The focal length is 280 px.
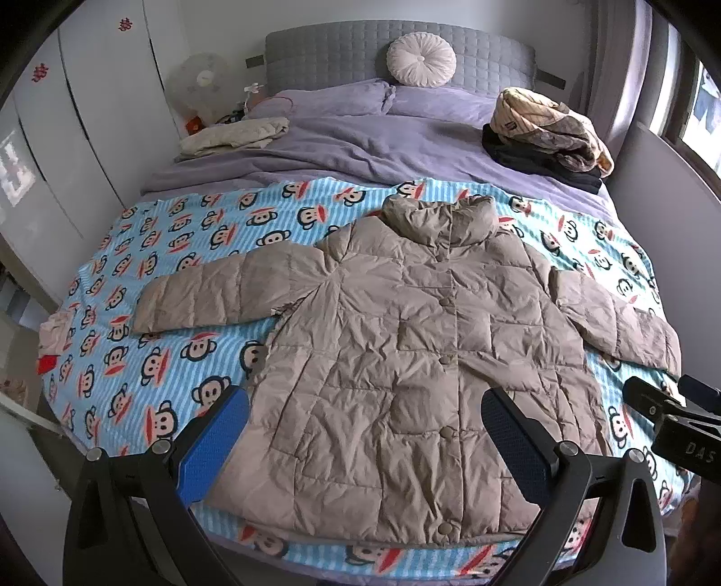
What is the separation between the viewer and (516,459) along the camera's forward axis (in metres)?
0.075

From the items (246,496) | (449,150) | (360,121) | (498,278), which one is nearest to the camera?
(246,496)

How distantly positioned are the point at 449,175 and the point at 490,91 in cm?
110.8

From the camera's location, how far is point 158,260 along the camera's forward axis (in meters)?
0.571

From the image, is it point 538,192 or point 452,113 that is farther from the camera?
point 452,113

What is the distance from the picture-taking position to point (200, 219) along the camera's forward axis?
2.120 ft

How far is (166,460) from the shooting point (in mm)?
59

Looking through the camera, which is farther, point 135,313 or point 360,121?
point 360,121

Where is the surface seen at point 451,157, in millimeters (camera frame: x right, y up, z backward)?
(271, 458, -729)

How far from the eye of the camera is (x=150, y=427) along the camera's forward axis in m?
0.324

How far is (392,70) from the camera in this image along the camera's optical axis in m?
1.102

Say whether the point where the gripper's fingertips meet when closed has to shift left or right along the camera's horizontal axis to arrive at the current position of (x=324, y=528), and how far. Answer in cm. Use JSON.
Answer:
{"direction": "left", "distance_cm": 4.3}

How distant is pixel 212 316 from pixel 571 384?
2.045 ft

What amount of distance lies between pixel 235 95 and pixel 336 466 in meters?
2.188

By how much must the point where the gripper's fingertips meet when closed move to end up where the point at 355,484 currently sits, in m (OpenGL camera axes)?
(-0.008, -0.167, -0.141)

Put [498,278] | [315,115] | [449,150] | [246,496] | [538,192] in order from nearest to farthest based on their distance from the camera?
[246,496] → [498,278] → [538,192] → [449,150] → [315,115]

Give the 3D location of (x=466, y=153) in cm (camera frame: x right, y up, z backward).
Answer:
(33.1, 49.3, -74.6)

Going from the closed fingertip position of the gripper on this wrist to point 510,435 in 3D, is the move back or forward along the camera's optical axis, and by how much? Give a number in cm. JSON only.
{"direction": "back", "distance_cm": 4.8}

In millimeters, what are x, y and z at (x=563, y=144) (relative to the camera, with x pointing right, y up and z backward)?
(620, 504, -582)

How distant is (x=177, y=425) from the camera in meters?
0.339

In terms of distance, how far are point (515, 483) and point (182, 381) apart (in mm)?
516

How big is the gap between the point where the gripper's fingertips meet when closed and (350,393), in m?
0.240

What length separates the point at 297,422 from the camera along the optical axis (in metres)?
0.331

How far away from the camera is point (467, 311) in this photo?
42.4 cm

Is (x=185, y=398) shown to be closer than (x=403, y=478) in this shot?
No

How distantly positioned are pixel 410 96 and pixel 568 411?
1459mm

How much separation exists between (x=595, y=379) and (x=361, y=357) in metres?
0.401
